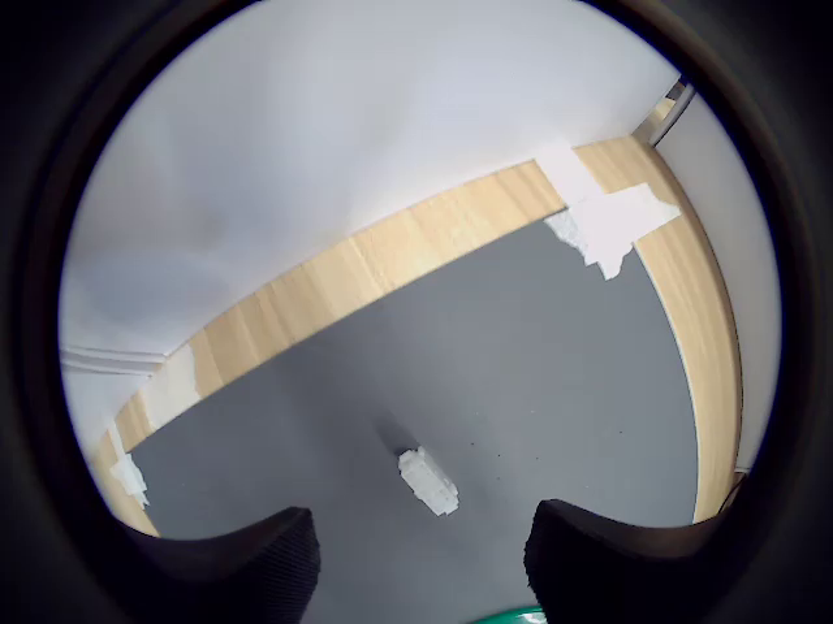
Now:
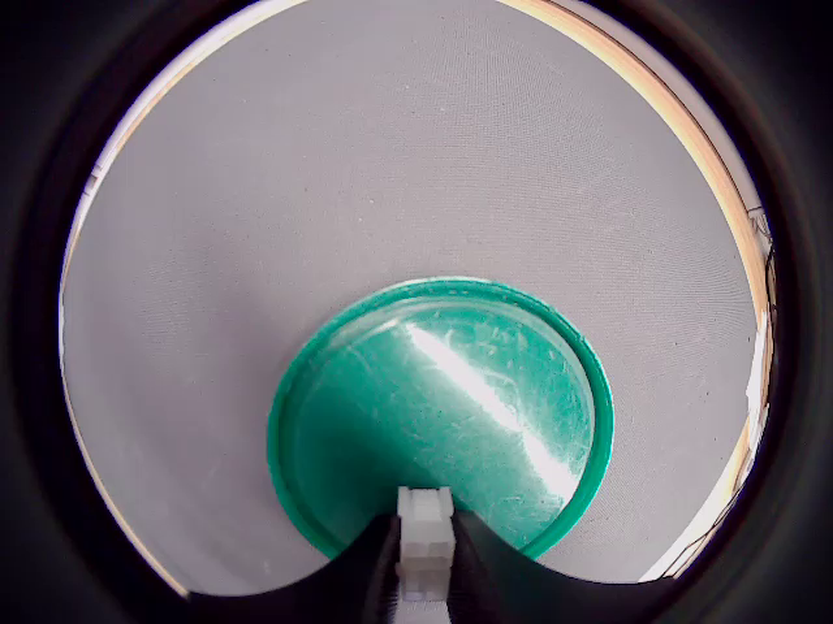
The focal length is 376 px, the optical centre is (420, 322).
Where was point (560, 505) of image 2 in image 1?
out of view
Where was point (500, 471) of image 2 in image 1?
out of view
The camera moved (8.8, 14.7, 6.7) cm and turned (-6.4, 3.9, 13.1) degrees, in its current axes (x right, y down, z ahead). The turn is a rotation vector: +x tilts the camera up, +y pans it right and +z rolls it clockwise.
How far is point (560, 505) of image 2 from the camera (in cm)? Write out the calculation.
In image 1: out of view, so can't triangulate
Depth by eye: about 8.0 cm
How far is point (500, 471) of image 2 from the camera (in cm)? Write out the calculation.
In image 1: out of view, so can't triangulate
Depth by eye: about 8.0 cm
